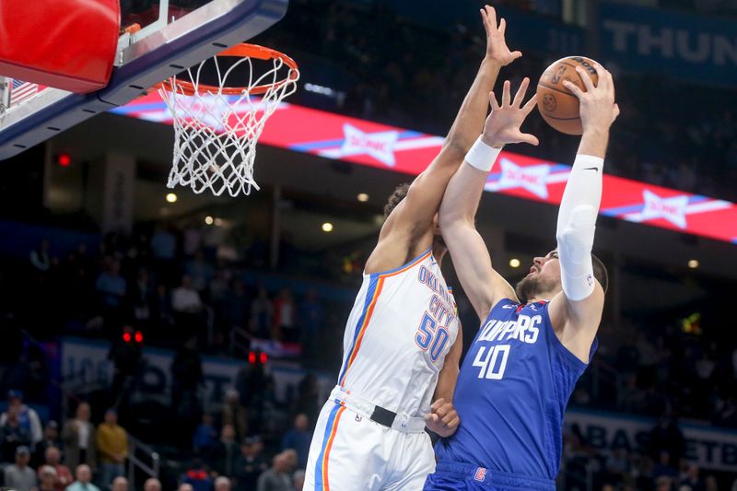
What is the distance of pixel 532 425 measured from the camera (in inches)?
153

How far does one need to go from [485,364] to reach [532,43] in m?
18.9

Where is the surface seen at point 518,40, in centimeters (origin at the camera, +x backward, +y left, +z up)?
(-2189, -312, 427)

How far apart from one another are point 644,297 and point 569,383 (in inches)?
800

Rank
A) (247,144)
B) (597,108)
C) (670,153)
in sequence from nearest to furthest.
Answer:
(597,108)
(247,144)
(670,153)

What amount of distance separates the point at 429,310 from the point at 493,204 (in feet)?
49.2

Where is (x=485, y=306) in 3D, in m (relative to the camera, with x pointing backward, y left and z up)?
(-4.40, -0.49, -0.26)

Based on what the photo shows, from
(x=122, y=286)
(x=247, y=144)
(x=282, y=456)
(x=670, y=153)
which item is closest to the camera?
(x=247, y=144)

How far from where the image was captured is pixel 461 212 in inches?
171

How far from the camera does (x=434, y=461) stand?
4.31 meters

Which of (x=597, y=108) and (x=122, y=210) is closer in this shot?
(x=597, y=108)

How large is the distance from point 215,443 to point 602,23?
15090mm

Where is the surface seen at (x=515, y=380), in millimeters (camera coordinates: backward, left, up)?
(-3936, -551, -508)

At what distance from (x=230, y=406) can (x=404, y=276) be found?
8.88m

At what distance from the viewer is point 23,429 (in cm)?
1075

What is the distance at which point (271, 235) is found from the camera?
19.5 metres

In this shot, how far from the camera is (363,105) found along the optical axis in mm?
15695

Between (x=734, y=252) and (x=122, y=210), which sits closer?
(x=122, y=210)

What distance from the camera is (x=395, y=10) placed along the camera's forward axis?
2089 cm

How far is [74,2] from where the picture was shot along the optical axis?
4.36 m

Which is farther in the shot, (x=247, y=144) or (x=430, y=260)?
(x=247, y=144)

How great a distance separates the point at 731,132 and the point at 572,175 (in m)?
19.6

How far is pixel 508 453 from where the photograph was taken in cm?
383
